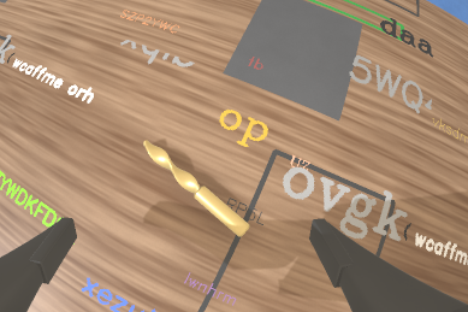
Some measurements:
Query: What forward advance puts the fingertips level with the drill bit?
Result: 0.025m
Query: What forward advance puts the fingertips level with point [297, 192]?
Result: 0.029m
Query: What forward advance puts the fingertips level with point [169, 42]?
Result: 0.088m
Query: If the end effector should aim straight at the drill bit, what in-plane move is needed?
Result: right by 0.004m, up by 0.006m
Query: how far should the hand go to the side and up or down to be in front of point [169, 42]
Result: left by 0.017m, up by 0.077m
